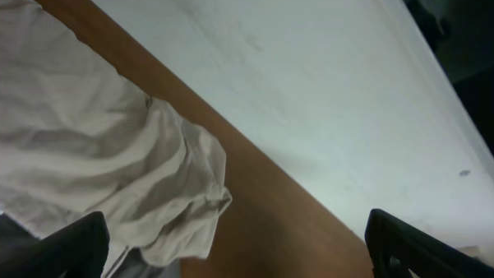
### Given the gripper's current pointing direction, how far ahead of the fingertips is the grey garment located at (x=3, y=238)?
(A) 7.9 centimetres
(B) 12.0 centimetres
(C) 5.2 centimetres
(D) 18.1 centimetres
(A)

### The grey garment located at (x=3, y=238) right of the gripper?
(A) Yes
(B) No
(B)

